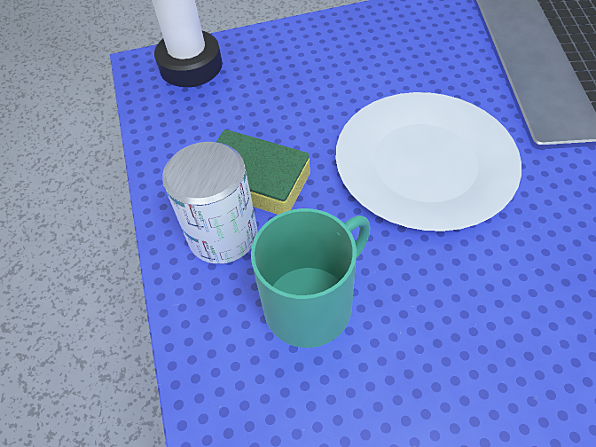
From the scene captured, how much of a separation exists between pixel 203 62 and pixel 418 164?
304mm

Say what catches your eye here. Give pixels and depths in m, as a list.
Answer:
- can (212, 200): 0.455 m
- mug (307, 269): 0.530 m
- plate (428, 161): 0.602 m

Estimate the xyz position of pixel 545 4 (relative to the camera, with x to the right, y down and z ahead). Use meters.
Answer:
(0.359, -0.317, 0.747)

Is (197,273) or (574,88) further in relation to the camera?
(574,88)

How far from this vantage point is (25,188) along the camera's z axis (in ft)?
5.139

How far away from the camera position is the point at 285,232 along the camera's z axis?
47.0 centimetres

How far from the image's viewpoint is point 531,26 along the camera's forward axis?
2.370 feet

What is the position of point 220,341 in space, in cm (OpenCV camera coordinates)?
(-7.3, 11.1, 49.5)

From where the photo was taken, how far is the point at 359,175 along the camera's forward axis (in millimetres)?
586

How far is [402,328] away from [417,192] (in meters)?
0.163

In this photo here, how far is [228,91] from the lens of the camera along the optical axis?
69.1 cm

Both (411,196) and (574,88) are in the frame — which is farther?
(574,88)

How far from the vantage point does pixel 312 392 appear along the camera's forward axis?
0.463 metres

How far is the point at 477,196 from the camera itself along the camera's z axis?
0.564m

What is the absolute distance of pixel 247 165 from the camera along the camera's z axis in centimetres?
57.2

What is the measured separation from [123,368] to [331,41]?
901mm

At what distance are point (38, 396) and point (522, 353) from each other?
112.1 cm
